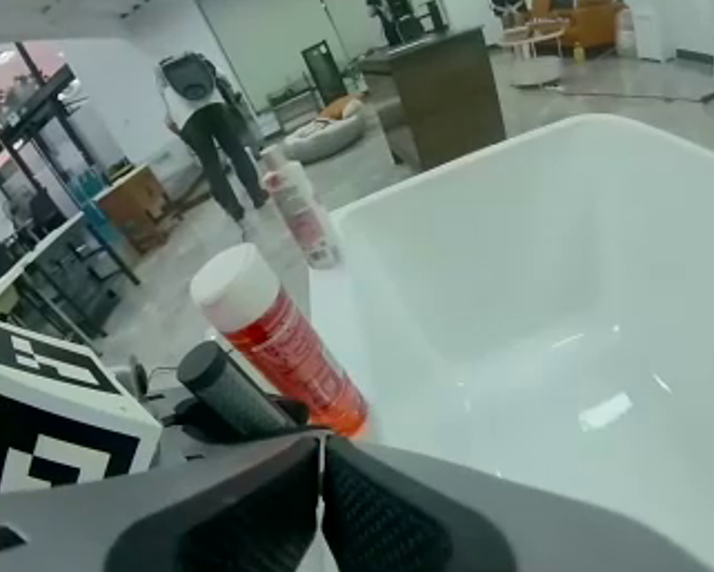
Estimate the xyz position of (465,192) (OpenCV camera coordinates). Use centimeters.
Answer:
(24.3, -20.5, 72.0)

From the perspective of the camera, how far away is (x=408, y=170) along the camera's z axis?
7.313 feet

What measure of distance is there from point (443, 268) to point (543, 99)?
2.56 m

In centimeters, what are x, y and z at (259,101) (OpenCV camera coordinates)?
(-159.0, -307.9, 501.9)

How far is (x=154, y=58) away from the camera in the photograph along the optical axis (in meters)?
4.21

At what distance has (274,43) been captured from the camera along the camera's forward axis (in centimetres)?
452.1

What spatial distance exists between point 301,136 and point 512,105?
80.14 inches

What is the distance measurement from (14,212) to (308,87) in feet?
23.58

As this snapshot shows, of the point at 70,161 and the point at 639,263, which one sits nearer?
the point at 639,263

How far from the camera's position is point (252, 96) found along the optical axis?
16.273 ft

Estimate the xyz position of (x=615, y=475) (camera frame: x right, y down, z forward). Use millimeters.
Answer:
(534, 386, 559)

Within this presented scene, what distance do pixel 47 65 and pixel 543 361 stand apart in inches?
316.47

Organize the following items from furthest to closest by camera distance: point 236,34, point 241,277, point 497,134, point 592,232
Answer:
1. point 236,34
2. point 497,134
3. point 592,232
4. point 241,277

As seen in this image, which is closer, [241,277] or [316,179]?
[241,277]

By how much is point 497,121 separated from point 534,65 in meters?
1.78

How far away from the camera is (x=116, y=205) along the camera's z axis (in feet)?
9.58

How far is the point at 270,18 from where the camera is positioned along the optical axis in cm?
428.0

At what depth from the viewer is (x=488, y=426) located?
29.49 inches

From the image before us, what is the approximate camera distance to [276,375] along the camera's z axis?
260 millimetres

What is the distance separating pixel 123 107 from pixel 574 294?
661.0cm

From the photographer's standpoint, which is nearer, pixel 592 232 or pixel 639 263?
pixel 639 263

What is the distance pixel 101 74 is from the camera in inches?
162.88

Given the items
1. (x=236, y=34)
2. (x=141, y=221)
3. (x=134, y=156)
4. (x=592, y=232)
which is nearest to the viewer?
(x=592, y=232)
